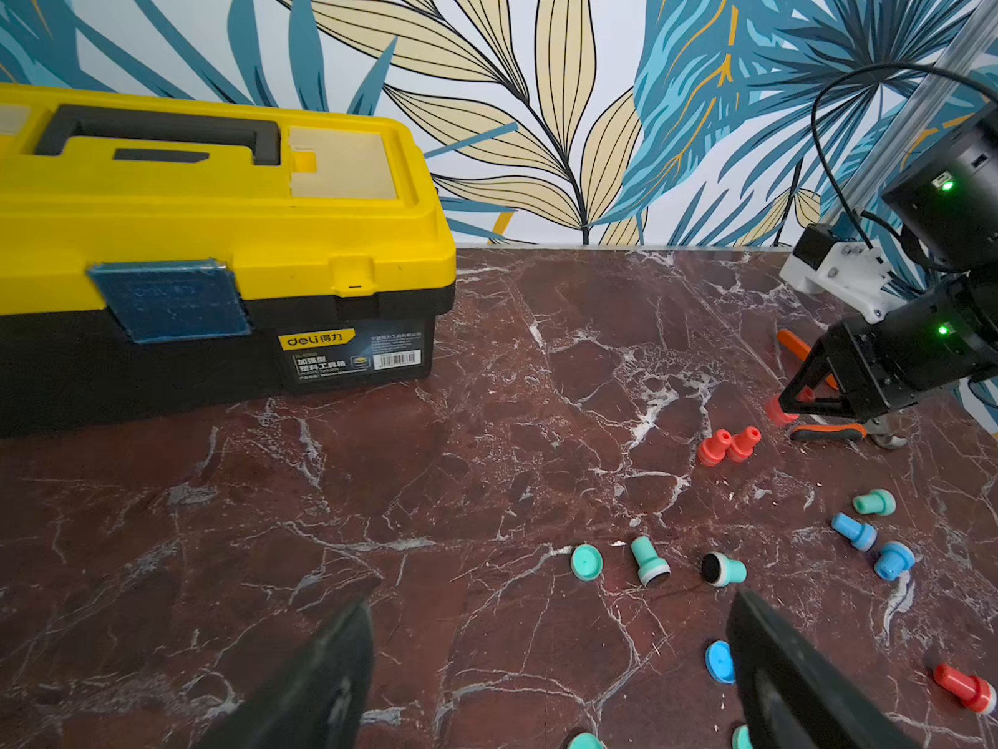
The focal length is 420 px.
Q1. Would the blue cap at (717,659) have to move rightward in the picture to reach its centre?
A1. no

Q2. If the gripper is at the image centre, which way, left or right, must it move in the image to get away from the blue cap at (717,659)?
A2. left

